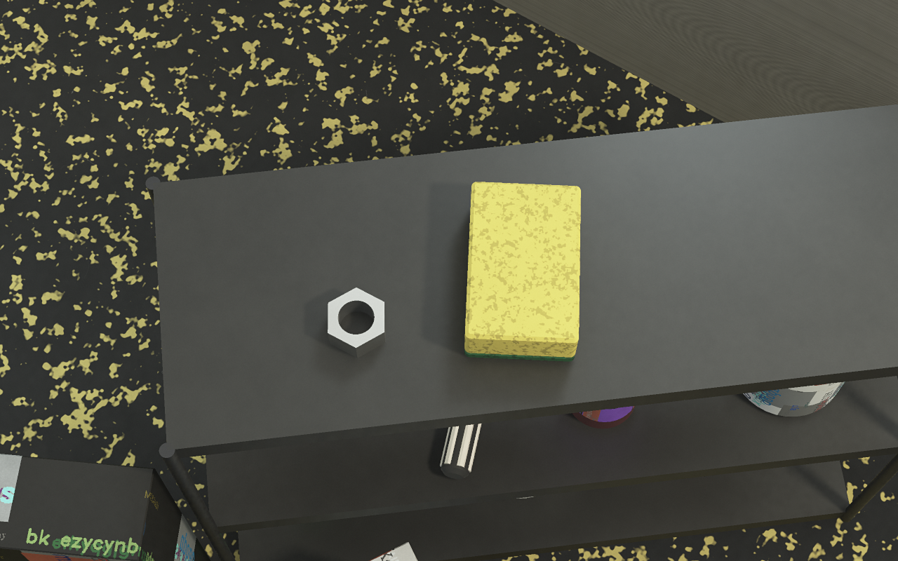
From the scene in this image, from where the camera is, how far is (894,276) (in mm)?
915

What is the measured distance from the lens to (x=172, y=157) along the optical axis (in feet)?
4.463

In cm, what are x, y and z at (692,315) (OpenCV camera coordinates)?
(14.2, 2.0, 90.5)

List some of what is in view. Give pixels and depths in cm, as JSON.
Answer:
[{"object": "sponge", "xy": [523, 272], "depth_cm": 87.9}]

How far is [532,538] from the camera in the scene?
121.2 centimetres

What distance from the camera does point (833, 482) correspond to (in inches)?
48.45

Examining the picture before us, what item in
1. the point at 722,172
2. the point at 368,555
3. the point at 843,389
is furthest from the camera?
the point at 368,555

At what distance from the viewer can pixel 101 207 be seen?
1341mm

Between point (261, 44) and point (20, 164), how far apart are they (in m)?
0.238

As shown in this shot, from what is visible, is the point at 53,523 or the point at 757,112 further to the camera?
the point at 757,112

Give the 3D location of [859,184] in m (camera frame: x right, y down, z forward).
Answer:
(0.248, -0.058, 0.939)

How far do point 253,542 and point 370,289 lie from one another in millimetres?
374

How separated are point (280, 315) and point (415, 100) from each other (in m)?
0.517

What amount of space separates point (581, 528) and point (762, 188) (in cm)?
38.2

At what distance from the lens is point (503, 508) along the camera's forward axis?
4.006 feet

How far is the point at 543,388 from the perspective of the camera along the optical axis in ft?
2.911

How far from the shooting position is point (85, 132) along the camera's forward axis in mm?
1370

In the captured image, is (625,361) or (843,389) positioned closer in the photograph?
(625,361)
